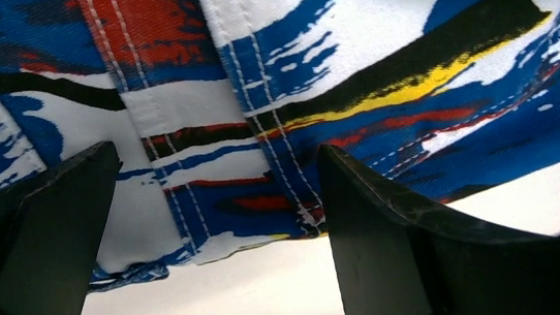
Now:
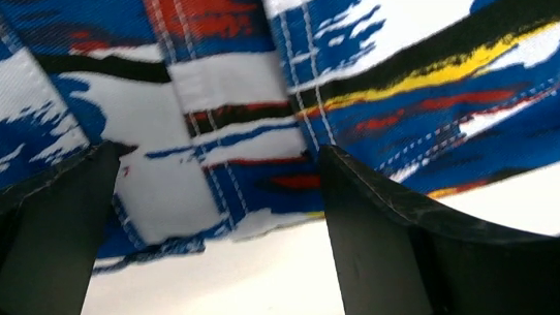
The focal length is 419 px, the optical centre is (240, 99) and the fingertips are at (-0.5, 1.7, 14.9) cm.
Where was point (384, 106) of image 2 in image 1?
[346, 126]
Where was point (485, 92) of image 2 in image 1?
[445, 110]
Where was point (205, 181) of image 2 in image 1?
[167, 205]
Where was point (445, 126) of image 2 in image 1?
[408, 144]
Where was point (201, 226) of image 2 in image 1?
[163, 252]
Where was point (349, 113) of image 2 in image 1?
[311, 133]
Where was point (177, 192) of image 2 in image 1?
[138, 216]
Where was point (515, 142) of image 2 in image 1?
[476, 158]
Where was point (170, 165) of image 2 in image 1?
[132, 188]
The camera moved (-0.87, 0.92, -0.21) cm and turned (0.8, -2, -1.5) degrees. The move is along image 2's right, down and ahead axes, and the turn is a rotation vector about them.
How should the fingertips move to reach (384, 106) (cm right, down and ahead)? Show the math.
In image 1: (346, 126)
Lens distortion: small
Without the rotation = (346, 126) rotated by (-0.8, 2, 1.5) degrees = (361, 135)
Shift in y = 135 - 106 = 29 px
Pixels from centre = 135 - 99 = 36 px
Depth = (focal length * move down - pixels from centre * move ahead) / shift = (419 * 0.92 - 36 * (-0.21)) / 29 = (385.48 - (-7.56)) / 29 = 393.04 / 29 = 13.6 cm
Right of the camera = (x - centre x) * depth / focal length = (384 - 240) * 13.6 / 419 = 4.7 cm
Down from the camera = (y - centre y) * depth / focal length = (106 - 99) * 13.6 / 419 = 0.2 cm
Offset = (right, down, depth) - fingertips = (4.7, 0.2, 13.6) - (-0.5, 1.7, 14.9) = (5.2, -1.5, -1.3) cm
Between the fingers? no
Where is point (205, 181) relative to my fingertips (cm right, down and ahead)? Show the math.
In image 1: (167, 205)
Lens distortion: small
Without the rotation = (167, 205) rotated by (-0.8, 2, 1.5) degrees = (179, 209)
Shift in y = 209 - 181 = 28 px
Pixels from centre = 209 - 99 = 110 px
Depth = (focal length * move down - pixels from centre * move ahead) / shift = (419 * 0.92 - 110 * (-0.21)) / 28 = (385.48 - (-23.1)) / 28 = 408.58 / 28 = 14.6 cm
Right of the camera = (x - centre x) * depth / focal length = (205 - 240) * 14.6 / 419 = -1.2 cm
Down from the camera = (y - centre y) * depth / focal length = (181 - 99) * 14.6 / 419 = 2.9 cm
Offset = (right, down, depth) - fingertips = (-1.2, 2.9, 14.6) - (-0.5, 1.7, 14.9) = (-0.7, 1.2, -0.3) cm
Between the fingers? yes
